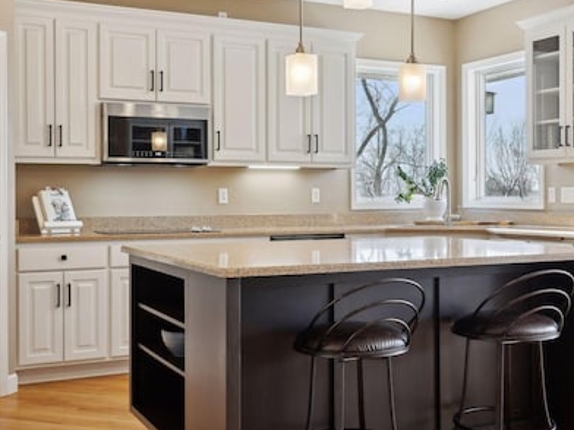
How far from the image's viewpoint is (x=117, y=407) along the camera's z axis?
165 inches

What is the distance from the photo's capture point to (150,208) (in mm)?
5521

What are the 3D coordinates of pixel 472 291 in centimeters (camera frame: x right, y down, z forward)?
(84, 35, 341)

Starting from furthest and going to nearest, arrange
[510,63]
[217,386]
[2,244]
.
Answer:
1. [510,63]
2. [2,244]
3. [217,386]

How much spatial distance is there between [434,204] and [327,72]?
142 cm

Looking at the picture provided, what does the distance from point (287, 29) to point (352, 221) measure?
1672mm

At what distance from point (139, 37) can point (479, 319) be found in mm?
3200

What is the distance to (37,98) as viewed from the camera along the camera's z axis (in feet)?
16.0

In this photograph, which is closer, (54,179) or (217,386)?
(217,386)

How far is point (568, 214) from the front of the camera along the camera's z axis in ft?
18.2

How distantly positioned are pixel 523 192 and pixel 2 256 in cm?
399

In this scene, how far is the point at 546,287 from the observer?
3584mm

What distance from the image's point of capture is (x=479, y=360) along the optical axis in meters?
3.46

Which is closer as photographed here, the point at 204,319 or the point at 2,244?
the point at 204,319

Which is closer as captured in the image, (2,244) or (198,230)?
(2,244)

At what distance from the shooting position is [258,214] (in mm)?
5920

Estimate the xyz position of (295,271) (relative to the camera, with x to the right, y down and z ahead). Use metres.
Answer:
(0.03, 0.20, 2.64)

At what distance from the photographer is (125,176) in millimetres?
5429

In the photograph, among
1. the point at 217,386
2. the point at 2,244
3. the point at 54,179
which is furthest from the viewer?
the point at 54,179

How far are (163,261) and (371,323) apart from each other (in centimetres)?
88

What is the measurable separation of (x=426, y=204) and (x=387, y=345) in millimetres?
3679

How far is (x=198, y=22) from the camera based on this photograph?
5331mm

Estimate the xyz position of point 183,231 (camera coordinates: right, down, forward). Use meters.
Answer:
(-0.73, 0.12, 5.38)
